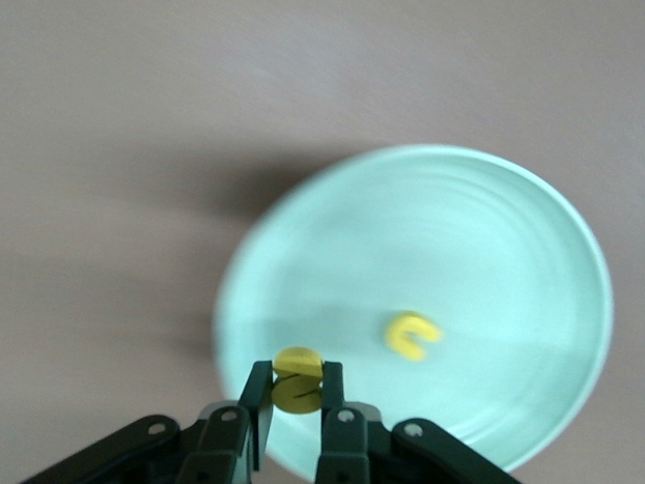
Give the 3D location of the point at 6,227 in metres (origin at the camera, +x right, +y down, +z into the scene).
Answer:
(-0.163, -0.007, 0.207)

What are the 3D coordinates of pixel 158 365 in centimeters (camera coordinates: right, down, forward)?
(-9.4, 7.1, 23.0)

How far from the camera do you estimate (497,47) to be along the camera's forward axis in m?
0.187

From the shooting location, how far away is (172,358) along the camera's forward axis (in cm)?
22.9

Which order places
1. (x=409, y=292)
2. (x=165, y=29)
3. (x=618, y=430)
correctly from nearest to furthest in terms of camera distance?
(x=165, y=29) < (x=409, y=292) < (x=618, y=430)

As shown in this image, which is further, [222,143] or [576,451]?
[576,451]

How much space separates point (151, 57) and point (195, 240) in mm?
90

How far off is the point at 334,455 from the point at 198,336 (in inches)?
5.95

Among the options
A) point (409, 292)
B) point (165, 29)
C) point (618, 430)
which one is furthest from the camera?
point (618, 430)

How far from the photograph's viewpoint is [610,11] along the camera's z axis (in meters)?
0.184

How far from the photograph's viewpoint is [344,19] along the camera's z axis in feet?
0.600

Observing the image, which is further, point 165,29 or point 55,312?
point 55,312

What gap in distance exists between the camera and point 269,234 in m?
0.188

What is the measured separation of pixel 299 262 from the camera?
207 millimetres

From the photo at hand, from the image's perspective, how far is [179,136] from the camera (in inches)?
7.71

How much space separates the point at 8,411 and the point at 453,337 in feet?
0.863

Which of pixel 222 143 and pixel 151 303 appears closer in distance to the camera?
pixel 222 143

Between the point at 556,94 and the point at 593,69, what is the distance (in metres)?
0.020

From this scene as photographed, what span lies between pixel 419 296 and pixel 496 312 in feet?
0.146

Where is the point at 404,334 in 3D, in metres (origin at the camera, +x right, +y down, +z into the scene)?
(0.045, 0.051, 0.220)

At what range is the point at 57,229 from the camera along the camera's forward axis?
208 mm

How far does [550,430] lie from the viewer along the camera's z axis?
21.8cm

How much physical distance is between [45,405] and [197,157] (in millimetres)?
176
